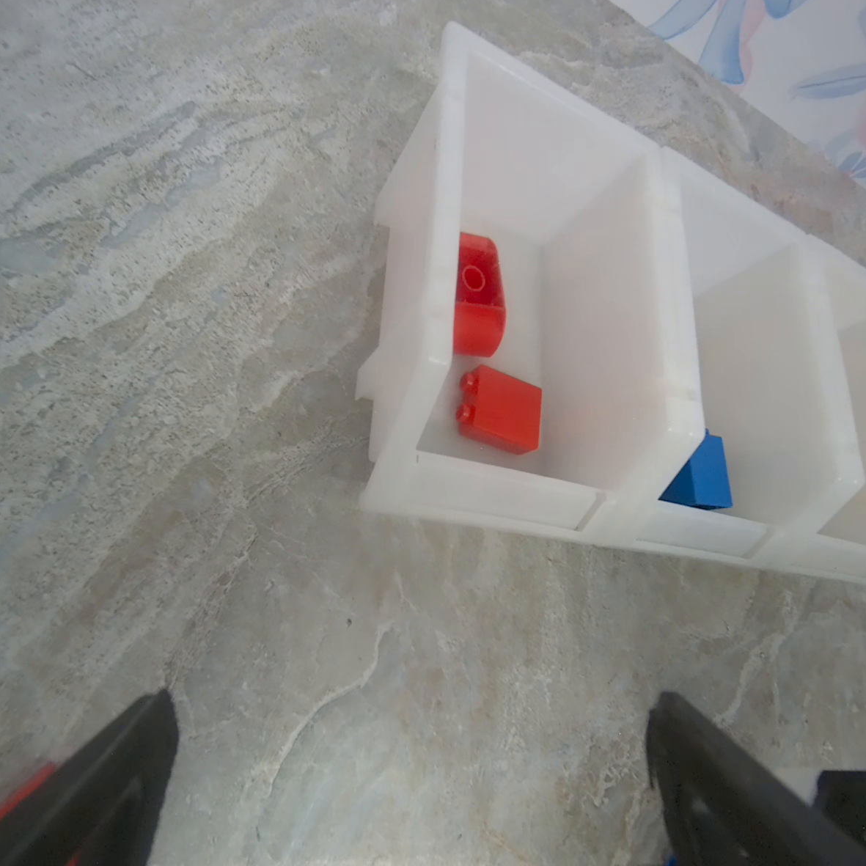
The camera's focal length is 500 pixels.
If you tore the picture into two strips with a vertical tear separating the blue lego near <697, 488> from the red lego near <502, 402>, which strip would the blue lego near <697, 488> be on, the right or left strip?
Answer: Right
If someone behind the camera can't find the blue lego near <697, 488>, should I say check to the right or left of the red lego near <502, 402>?
Answer: Right
